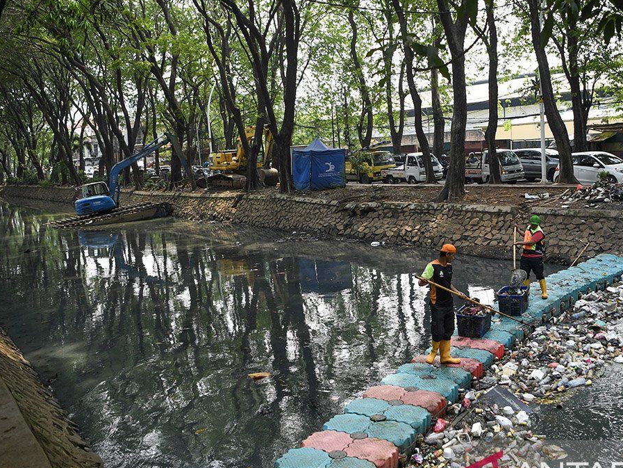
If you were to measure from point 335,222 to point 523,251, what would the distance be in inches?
417

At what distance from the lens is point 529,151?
84.0ft

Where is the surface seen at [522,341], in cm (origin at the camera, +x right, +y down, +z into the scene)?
(285, 145, 799)

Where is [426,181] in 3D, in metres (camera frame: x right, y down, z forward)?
(4.50, -2.06, 23.18)

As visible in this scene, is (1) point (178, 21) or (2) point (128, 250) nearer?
(2) point (128, 250)

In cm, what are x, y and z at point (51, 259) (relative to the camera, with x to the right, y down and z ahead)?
(-824, 79, 1905)

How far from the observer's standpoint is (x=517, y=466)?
4.92 meters

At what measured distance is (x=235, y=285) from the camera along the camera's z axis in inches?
533

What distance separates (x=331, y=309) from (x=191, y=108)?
80.9 ft

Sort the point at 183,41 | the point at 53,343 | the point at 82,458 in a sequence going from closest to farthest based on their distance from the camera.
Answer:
1. the point at 82,458
2. the point at 53,343
3. the point at 183,41

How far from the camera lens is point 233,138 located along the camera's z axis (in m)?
40.8

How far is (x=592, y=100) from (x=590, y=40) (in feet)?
16.3

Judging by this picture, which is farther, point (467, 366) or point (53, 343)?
point (53, 343)

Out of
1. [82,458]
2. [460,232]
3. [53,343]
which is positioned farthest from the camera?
[460,232]

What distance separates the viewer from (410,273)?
13.4 metres

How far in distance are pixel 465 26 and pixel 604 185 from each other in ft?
19.9

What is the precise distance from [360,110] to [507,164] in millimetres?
13197

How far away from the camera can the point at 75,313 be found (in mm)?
11987

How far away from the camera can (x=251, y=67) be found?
32.3 metres

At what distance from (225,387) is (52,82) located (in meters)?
35.5

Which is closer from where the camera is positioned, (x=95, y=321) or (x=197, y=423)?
(x=197, y=423)

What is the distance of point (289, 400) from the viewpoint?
280 inches

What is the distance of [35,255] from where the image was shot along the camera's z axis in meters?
20.0
